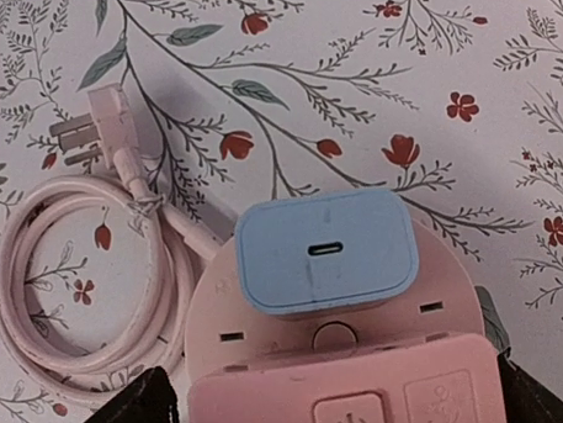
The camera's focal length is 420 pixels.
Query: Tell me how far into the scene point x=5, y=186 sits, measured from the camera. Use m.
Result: 0.196 m
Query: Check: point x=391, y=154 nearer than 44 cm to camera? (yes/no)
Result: yes
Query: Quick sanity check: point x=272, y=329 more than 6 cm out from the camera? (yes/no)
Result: yes
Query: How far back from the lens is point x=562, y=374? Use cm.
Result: 14.0 cm
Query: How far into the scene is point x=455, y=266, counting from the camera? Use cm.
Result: 13.2 cm
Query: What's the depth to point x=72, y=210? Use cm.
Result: 18.5 cm
